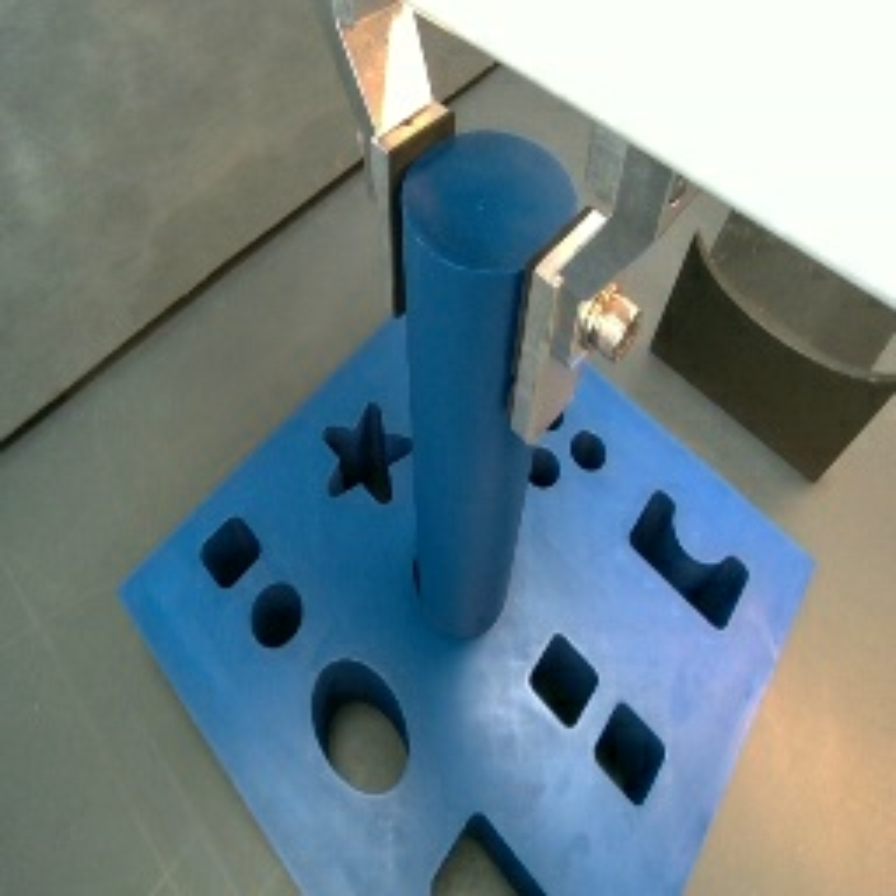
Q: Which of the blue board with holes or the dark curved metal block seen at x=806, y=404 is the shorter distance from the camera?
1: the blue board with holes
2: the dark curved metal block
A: 1
